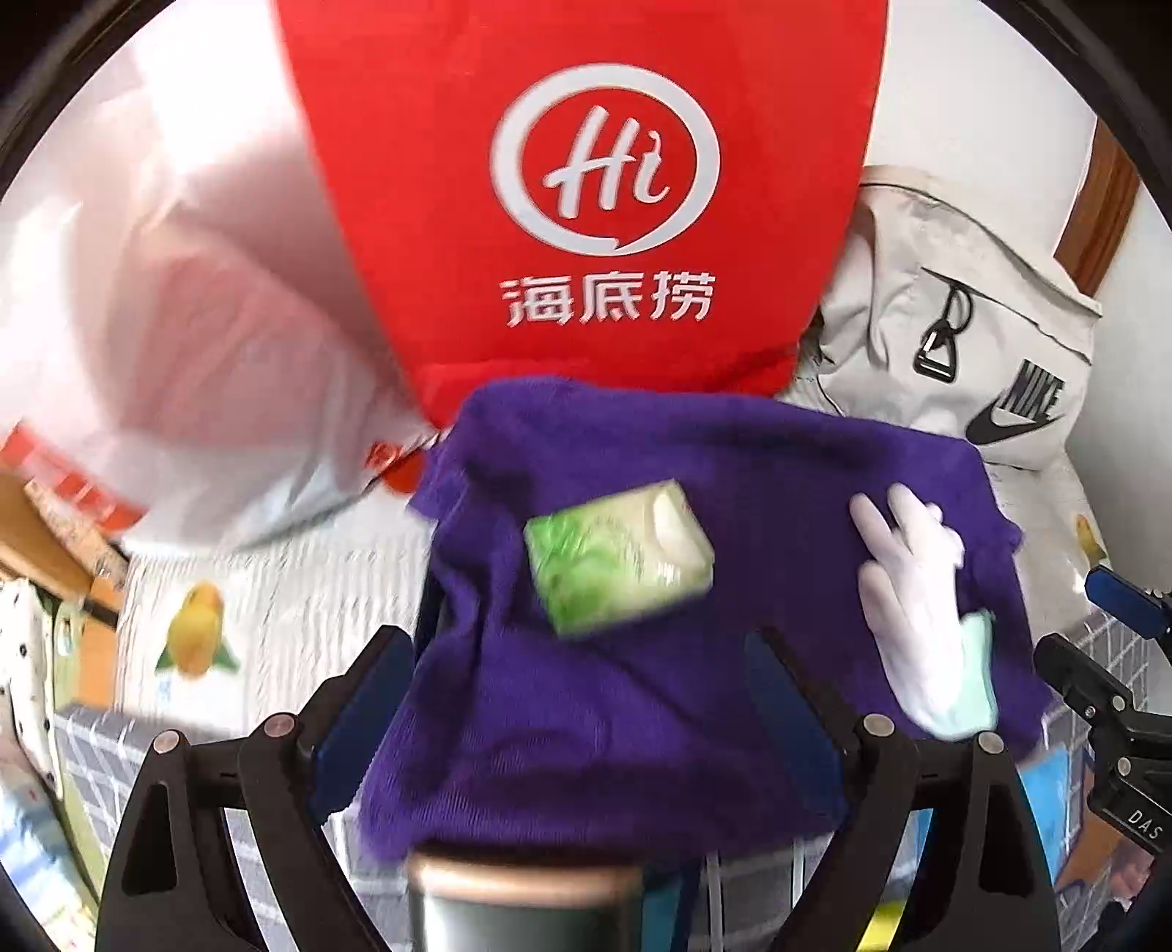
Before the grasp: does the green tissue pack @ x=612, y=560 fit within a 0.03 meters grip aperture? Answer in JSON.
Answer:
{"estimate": false}
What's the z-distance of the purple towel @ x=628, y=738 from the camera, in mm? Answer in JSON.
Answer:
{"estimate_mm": 174}
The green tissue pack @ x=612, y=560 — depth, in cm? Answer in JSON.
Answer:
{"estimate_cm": 19.0}
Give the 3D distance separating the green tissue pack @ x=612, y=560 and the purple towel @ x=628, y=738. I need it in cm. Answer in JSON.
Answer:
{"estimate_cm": 7.8}
